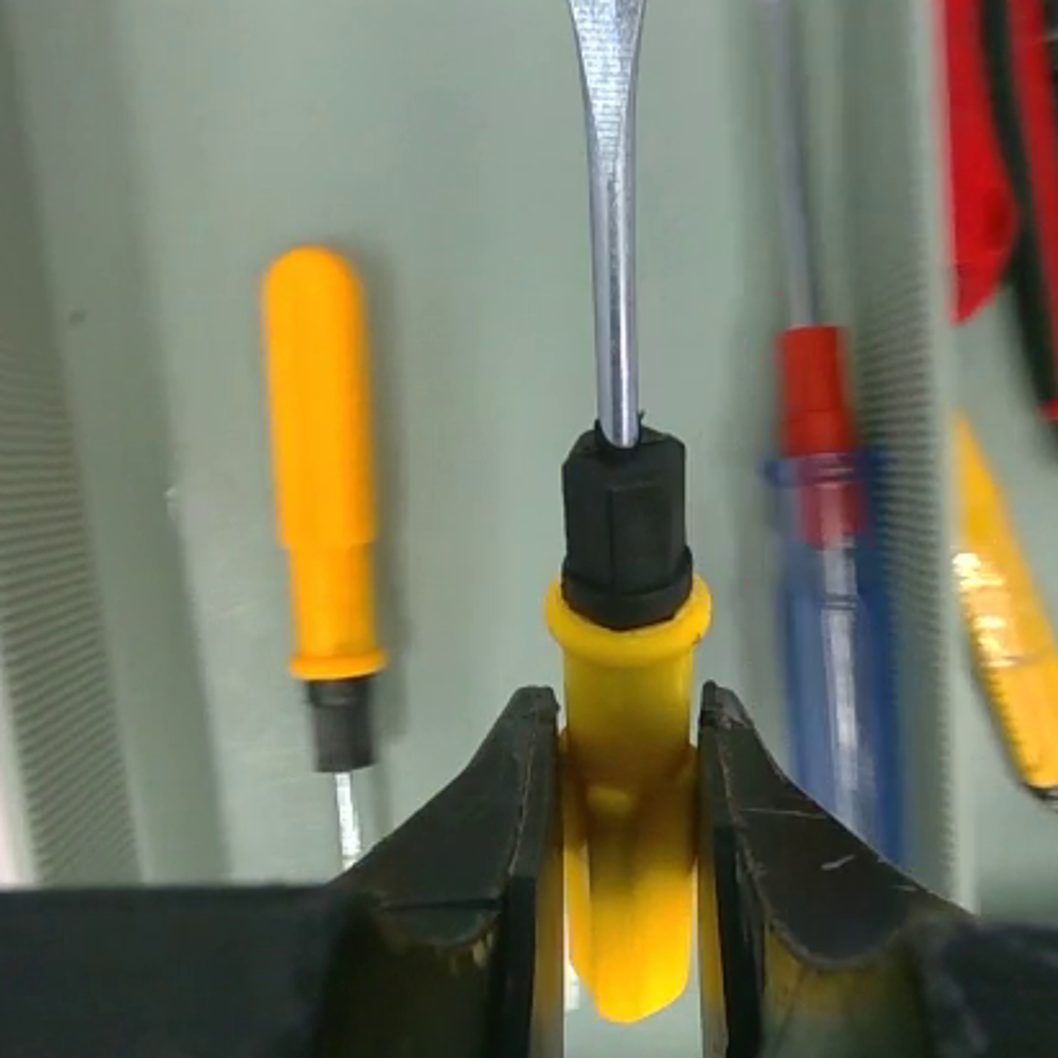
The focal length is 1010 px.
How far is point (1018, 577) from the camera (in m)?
0.28
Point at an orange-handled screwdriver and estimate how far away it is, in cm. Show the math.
Position in the image: (312, 456)
Edge pixels: (291, 558), (371, 553)
Apparent size = sqrt((371 - 291)^2 + (558 - 553)^2) = 80 px
Physical size ≈ 1.5 cm
Distance from the camera = focal length * physical size / apparent size = 1010 * 1.5 / 80 = 18.9 cm
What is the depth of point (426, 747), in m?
0.21
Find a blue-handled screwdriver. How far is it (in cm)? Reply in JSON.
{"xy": [832, 637], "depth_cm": 19.7}
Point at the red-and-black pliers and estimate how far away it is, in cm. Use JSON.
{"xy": [1051, 199], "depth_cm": 25.7}
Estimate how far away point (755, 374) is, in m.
0.20
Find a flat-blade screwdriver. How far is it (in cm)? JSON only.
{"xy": [621, 572], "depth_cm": 10.5}
